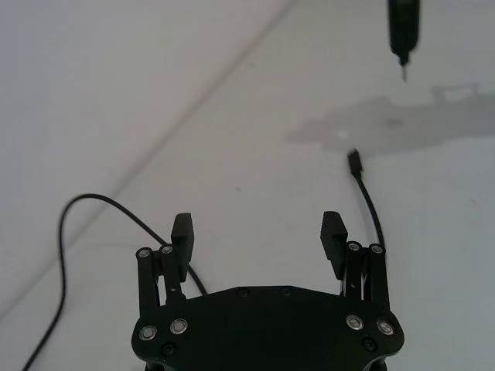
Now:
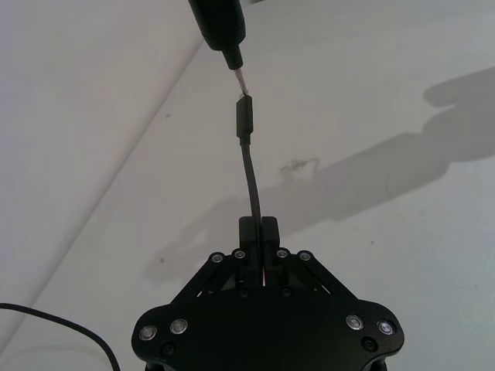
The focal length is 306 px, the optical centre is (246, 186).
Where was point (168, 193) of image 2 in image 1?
[253, 134]
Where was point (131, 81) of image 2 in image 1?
[223, 30]
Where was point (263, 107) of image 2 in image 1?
[357, 72]
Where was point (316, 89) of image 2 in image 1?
[416, 62]
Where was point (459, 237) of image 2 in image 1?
out of view
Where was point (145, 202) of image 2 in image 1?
[228, 139]
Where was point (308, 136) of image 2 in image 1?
[406, 103]
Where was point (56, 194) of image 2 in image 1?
[142, 117]
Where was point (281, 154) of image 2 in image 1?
[375, 115]
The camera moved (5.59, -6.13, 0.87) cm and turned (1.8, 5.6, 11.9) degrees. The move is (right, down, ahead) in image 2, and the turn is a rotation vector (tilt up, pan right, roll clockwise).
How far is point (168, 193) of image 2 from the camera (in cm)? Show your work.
Match in image 1: (253, 134)
Lens distortion: small
Without the rotation = (253, 134) rotated by (-1.8, -5.6, -11.9) degrees = (213, 146)
Parallax in y = 146 - 193 = -47 px
Pixels from centre = 146 - 186 = -40 px
Depth = (focal length * move down - pixels from centre * move ahead) / parallax = (306 * (-6.13) - (-40) * 0.87) / (-47) = (-1875.78 - (-34.8)) / (-47) = -1840.98 / (-47) = 39.2 cm
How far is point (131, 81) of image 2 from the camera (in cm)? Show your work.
Match in image 1: (223, 30)
Lens distortion: small
Without the rotation = (223, 30) rotated by (-1.8, -5.6, -11.9) degrees = (162, 50)
Parallax in x = 162 - 131 = 31 px
Pixels from centre = 162 - 246 = -84 px
Depth = (focal length * move right - pixels from centre * move ahead) / parallax = (306 * 5.59 - (-84) * 0.87) / 31 = (1710.54 - (-73.08)) / 31 = 1783.62 / 31 = 57.5 cm
